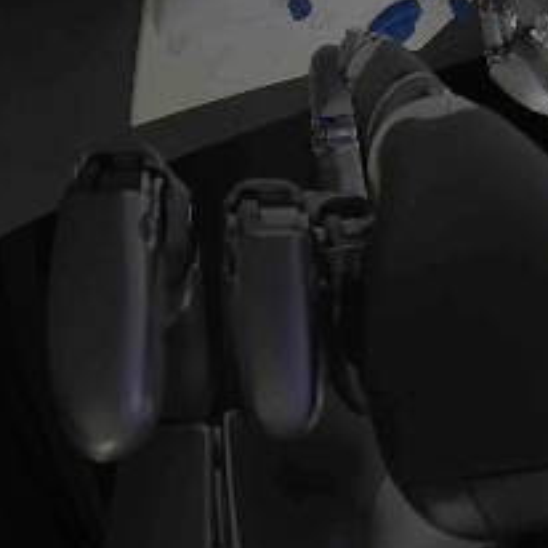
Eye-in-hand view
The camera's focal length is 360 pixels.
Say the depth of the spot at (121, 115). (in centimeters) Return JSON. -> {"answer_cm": 25.4}
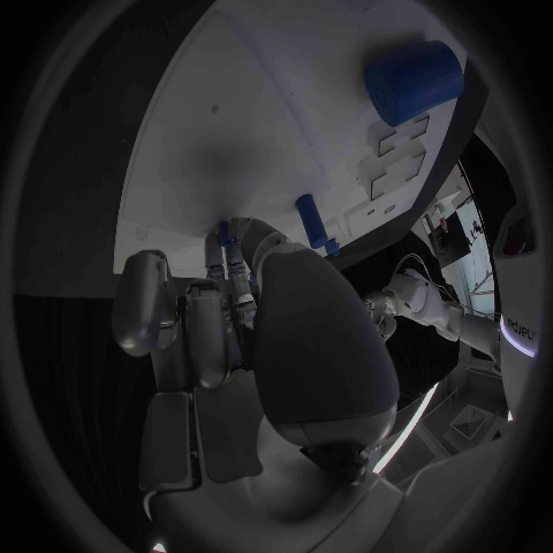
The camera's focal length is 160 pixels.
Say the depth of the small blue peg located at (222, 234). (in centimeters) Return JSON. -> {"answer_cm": 12.1}
